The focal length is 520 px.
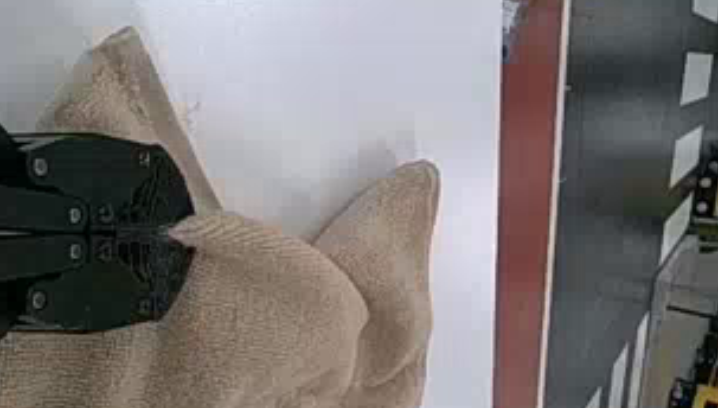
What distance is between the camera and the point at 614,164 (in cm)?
386.9

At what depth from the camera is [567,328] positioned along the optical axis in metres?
3.444

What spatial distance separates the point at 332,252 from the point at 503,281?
236.9 cm

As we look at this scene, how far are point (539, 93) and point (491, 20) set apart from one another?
7.591 ft

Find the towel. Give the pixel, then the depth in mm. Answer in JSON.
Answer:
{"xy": [257, 307], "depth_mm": 255}

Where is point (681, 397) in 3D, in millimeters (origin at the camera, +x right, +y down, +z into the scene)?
(4870, 2921, 7459)

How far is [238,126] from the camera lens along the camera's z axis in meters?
0.255

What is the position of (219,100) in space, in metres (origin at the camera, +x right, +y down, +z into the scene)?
(-0.066, -0.048, 0.245)

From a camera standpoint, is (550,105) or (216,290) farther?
(550,105)

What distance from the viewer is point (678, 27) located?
16.373 ft

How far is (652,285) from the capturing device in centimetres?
575.2

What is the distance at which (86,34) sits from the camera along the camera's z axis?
0.198 m

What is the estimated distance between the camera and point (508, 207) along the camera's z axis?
2447mm

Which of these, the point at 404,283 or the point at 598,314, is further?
the point at 598,314

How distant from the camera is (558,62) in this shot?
270.9cm

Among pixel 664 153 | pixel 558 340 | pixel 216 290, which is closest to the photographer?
pixel 216 290

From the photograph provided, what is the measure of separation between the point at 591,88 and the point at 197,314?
11.215 feet

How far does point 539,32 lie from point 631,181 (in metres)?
2.441
